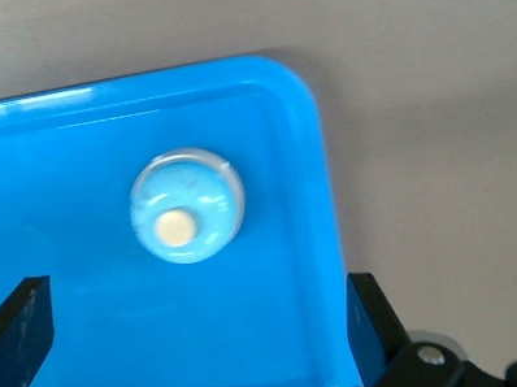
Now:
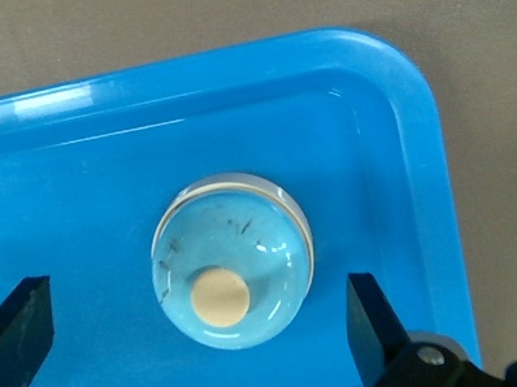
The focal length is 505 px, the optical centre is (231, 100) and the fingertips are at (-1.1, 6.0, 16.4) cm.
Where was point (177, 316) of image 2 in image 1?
[146, 241]
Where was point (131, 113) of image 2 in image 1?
[115, 108]
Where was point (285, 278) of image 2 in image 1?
[220, 217]
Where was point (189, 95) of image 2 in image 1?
[159, 97]
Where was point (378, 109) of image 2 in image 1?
[281, 111]
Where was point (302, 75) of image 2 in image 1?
[234, 86]
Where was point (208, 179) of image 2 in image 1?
[172, 152]
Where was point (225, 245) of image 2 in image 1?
[180, 196]
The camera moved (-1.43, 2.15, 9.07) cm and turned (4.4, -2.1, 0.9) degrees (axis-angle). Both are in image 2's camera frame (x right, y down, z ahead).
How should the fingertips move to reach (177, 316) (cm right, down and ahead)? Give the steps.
Same point in image 1: (146, 241)
Lens distortion: small
Corrected for the turn = (146, 241) rotated by (-4.4, 2.1, -0.9) degrees = (166, 284)
Shift in y = 284 - 316 = -32 px
Pixels from centre = 284 - 100 = 184 px
Depth = (focal length × move down - pixels from centre × move ahead) / shift = (505 × 2.15 - 184 × 9.07) / (-32) = (1085.75 - 1668.88) / (-32) = -583.13 / (-32) = 18.2 cm
Right of the camera = (x - centre x) × depth / focal length = (177 - 231) × 18.2 / 505 = -1.9 cm
Down from the camera = (y - centre y) × depth / focal length = (316 - 100) × 18.2 / 505 = 7.8 cm
From the fingertips = (right, down, depth) - fingertips = (-1.9, 7.8, 18.2) - (-1.1, 6.0, 16.4) = (-0.8, 1.8, 1.8) cm
If I closed now, would that point be between the fingertips? no
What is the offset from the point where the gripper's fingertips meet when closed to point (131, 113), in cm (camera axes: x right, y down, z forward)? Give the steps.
Same point in image 1: (115, 108)
Lens distortion: small
Corrected for the turn = (115, 108) rotated by (-4.4, 2.1, -0.9) degrees = (134, 148)
Shift in y = 148 - 113 = 35 px
Pixels from centre = 148 - 100 = 48 px
Depth = (focal length × move down - pixels from centre × move ahead) / shift = (505 × 2.15 - 48 × 9.07) / 35 = (1085.75 - 435.36) / 35 = 650.39 / 35 = 18.6 cm
Right of the camera = (x - centre x) × depth / focal length = (131 - 231) × 18.6 / 505 = -3.7 cm
Down from the camera = (y - centre y) × depth / focal length = (113 - 100) × 18.6 / 505 = 0.5 cm
From the fingertips = (right, down, depth) - fingertips = (-3.7, 0.5, 18.6) - (-1.1, 6.0, 16.4) = (-2.6, -5.5, 2.2) cm
If I closed now, would that point be between the fingertips? no
